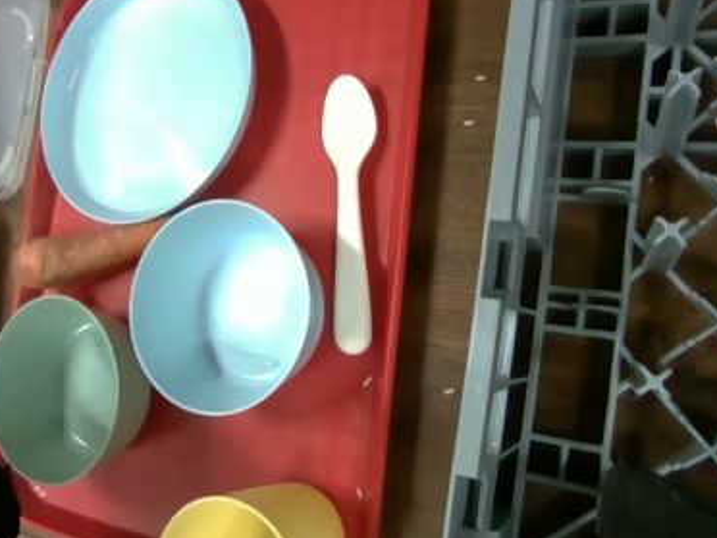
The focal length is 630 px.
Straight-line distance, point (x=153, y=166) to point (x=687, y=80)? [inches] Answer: About 12.7 in.
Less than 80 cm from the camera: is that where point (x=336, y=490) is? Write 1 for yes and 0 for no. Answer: 1
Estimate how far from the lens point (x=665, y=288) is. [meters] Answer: About 0.297 m.
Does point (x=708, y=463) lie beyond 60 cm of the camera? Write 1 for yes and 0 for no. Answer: 0
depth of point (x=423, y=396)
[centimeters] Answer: About 34.0 cm.
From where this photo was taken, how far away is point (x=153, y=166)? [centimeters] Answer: About 42.1 cm.
